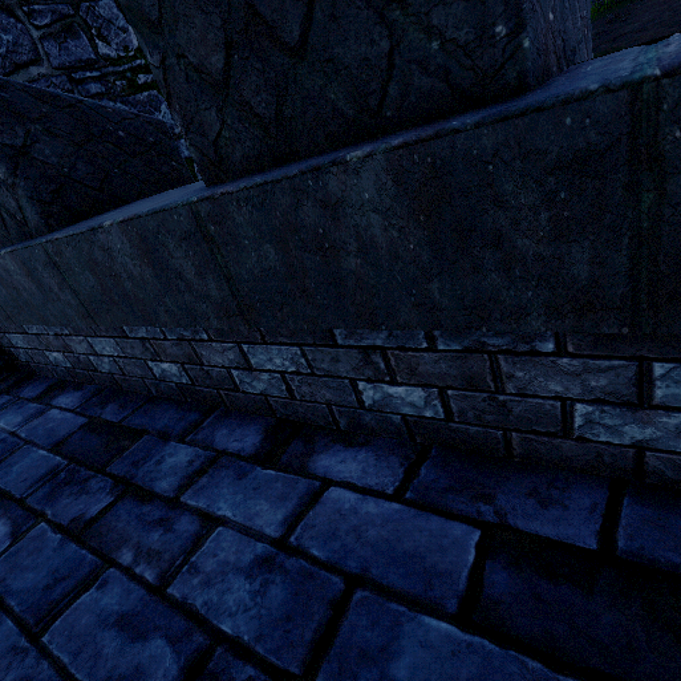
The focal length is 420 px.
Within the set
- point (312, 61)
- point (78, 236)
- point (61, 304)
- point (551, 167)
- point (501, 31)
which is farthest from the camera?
point (61, 304)

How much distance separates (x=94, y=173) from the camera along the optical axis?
10.2 ft

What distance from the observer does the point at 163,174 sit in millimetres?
3490

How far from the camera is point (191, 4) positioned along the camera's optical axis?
4.67ft

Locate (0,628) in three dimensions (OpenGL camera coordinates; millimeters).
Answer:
(-1165, -995, -1549)

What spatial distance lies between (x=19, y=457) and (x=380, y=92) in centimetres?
284

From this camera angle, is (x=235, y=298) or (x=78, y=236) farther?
(x=78, y=236)

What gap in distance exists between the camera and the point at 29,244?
98.2 inches

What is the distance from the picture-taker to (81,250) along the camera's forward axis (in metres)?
2.18

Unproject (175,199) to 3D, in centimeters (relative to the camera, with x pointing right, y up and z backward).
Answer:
(-67, 58, -180)

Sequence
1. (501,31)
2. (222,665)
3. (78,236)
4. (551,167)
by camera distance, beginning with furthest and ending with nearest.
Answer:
(78,236), (222,665), (501,31), (551,167)

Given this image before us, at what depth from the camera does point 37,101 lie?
2.84 metres

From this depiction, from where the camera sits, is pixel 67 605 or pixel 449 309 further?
pixel 67 605

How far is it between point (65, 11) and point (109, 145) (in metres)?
2.81

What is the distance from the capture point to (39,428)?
2.95 m

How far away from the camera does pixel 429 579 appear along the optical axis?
1.16m

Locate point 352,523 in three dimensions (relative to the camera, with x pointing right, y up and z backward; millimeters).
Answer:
(45, -609, -1408)

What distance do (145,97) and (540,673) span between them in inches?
252

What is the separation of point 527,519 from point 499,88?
119 cm

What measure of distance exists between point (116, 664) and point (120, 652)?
33 mm

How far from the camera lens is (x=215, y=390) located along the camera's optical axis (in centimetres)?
229

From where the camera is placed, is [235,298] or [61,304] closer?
[235,298]

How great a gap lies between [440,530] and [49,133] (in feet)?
10.9
